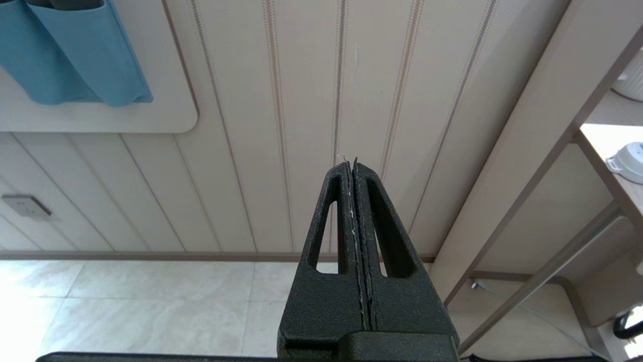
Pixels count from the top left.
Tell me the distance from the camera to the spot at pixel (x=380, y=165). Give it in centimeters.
Approx. 77.8 cm
